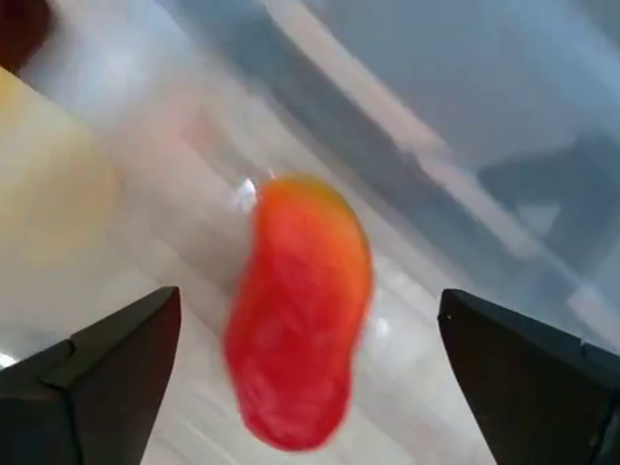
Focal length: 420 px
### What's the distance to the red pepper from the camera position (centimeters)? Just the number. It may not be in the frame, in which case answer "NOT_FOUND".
19.0

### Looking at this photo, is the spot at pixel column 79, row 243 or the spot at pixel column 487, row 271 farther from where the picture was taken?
spot at pixel column 487, row 271

